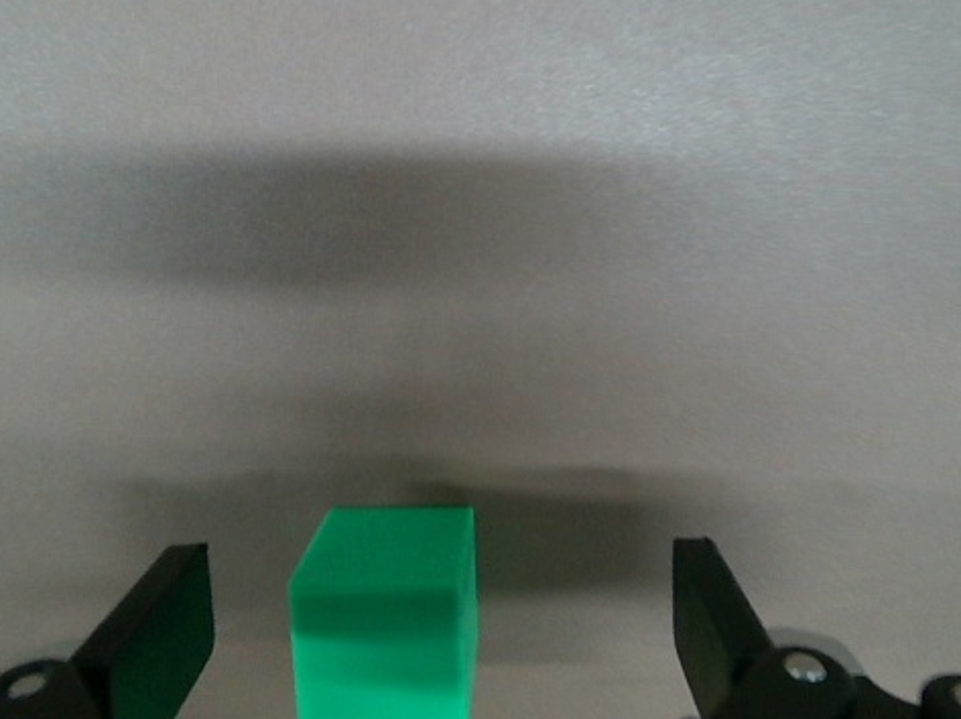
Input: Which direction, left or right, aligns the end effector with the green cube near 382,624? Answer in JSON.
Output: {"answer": "left"}
